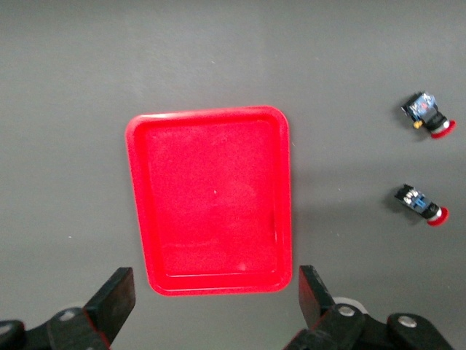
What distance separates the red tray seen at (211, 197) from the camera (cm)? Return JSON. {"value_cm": 50.4}
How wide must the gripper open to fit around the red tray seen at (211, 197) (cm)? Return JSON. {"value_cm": 26.5}
